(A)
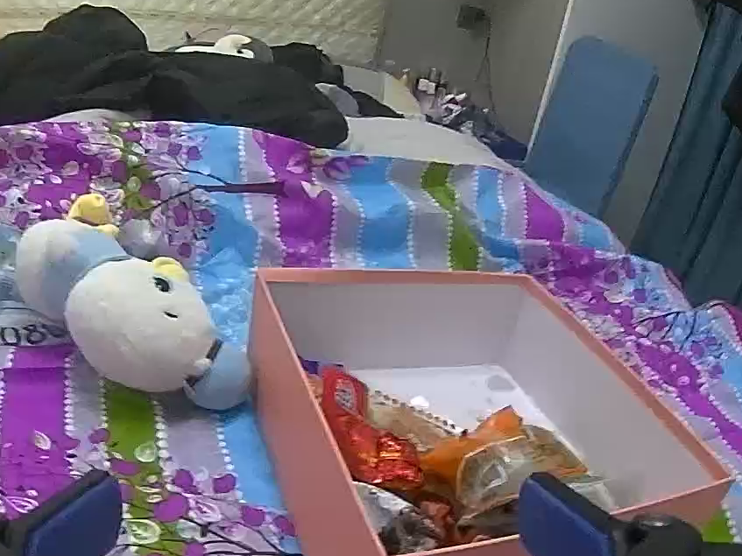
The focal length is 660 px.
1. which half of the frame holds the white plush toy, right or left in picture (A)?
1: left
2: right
1
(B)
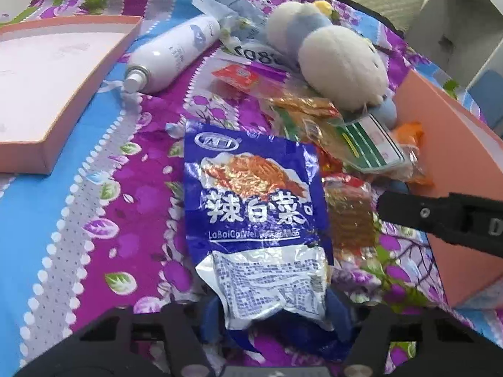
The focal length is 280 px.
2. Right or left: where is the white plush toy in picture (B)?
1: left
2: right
2
